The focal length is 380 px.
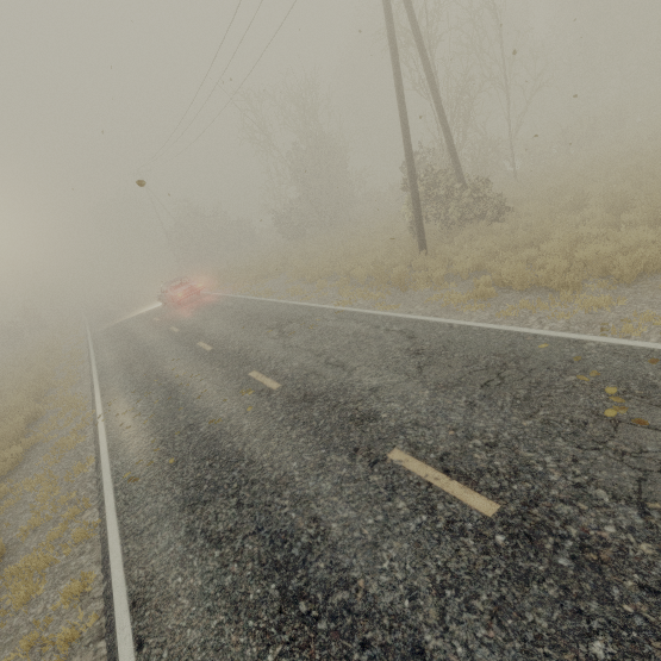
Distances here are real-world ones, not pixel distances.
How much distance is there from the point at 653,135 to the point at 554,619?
73.8 feet

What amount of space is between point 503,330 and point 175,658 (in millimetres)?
6734

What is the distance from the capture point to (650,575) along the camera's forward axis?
9.55 ft

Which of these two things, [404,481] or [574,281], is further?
[574,281]

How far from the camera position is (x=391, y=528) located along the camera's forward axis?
13.1 ft

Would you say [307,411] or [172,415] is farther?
[172,415]

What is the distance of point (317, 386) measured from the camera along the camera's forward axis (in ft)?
24.2

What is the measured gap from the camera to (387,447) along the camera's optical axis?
5126 millimetres

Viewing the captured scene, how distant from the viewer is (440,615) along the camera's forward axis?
310cm

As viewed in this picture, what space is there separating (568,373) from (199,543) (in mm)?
5444

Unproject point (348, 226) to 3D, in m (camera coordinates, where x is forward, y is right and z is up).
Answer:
(26.34, 1.13, 7.01)

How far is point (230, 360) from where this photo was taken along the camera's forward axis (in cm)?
1043

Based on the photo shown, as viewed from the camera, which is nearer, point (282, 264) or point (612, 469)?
point (612, 469)

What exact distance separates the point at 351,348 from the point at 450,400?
3.21m

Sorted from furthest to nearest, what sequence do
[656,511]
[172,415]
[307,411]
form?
[172,415] > [307,411] > [656,511]

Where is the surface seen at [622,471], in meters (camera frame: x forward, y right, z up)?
(3.78, 2.80, -1.36)

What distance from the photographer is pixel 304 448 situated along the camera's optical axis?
5.72m

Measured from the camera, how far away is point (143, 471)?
22.4ft

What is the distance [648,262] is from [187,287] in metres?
20.2

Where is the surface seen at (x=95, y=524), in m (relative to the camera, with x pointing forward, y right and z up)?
(5.99, -3.90, -3.22)

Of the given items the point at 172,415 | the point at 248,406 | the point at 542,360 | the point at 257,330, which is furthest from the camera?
the point at 257,330
